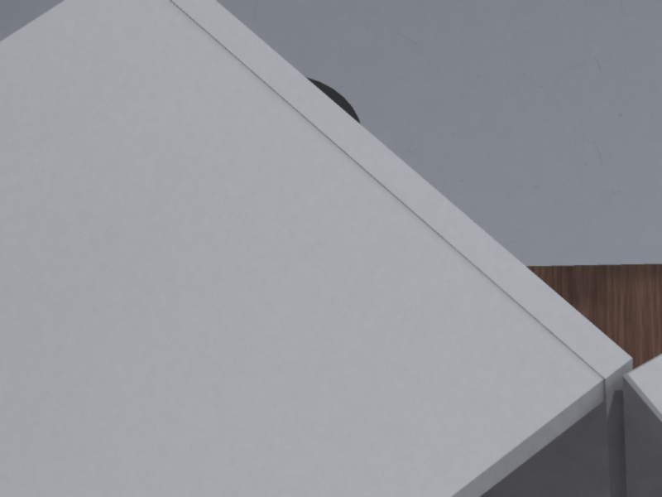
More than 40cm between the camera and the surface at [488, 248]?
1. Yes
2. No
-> 1.
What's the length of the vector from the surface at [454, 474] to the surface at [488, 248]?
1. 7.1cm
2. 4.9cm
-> 1.
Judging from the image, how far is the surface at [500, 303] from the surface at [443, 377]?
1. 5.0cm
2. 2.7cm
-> 2.
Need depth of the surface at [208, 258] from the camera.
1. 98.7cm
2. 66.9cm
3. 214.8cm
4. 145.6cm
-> 2.
